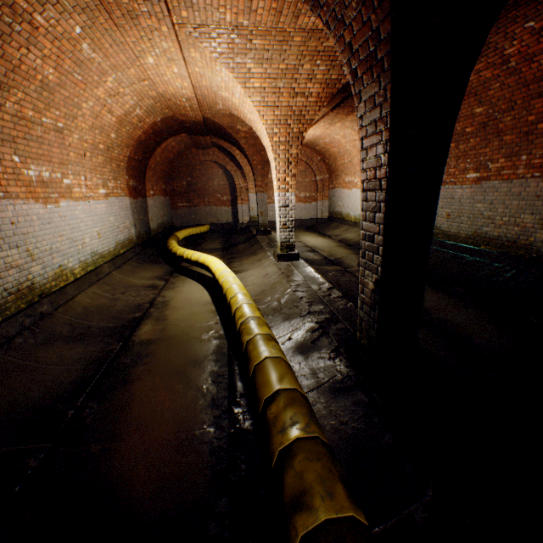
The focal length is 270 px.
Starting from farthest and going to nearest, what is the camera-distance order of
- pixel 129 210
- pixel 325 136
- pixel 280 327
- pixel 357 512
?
pixel 325 136 → pixel 129 210 → pixel 280 327 → pixel 357 512

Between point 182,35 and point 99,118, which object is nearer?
point 182,35

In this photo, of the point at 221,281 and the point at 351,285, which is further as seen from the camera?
the point at 351,285

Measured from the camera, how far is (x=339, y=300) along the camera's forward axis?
15.2 ft

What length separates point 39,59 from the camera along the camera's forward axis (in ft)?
13.0

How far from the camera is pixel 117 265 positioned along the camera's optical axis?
25.0 feet

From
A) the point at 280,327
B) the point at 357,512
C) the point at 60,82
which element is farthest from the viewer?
the point at 60,82

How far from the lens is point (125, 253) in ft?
27.2

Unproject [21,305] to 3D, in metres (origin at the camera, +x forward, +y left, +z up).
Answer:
(4.23, 3.89, -0.53)

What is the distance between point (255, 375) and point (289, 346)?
3.97ft

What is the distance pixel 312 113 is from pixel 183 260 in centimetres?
519

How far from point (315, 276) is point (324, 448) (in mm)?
4449

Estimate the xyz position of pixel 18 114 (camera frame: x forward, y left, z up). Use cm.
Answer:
(412, 385, 239)

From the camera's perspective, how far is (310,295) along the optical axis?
4.93m

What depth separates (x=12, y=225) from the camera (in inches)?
163

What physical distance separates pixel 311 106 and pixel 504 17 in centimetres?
329

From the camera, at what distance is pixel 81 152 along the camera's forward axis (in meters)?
6.06

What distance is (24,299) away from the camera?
4289mm

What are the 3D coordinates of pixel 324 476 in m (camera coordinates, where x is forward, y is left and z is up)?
(1.56, -0.31, -1.18)

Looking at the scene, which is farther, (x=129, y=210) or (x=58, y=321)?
(x=129, y=210)

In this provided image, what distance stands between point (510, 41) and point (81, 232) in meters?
9.05

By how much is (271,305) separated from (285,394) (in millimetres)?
2983

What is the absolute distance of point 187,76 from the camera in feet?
19.0
